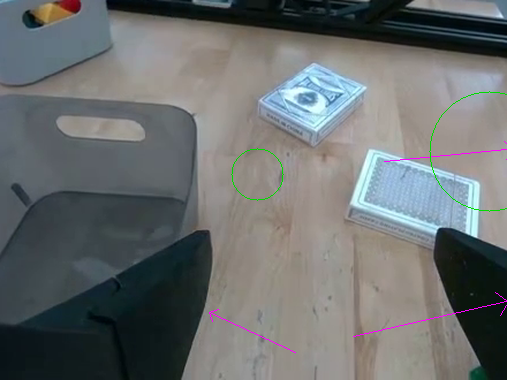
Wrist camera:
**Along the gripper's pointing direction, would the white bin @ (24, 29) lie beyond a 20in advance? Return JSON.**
{"estimate": false}

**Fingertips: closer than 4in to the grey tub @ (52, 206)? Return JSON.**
{"estimate": false}

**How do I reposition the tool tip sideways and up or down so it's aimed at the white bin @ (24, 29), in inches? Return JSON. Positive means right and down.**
{"right_in": -9.8, "down_in": -2.6}

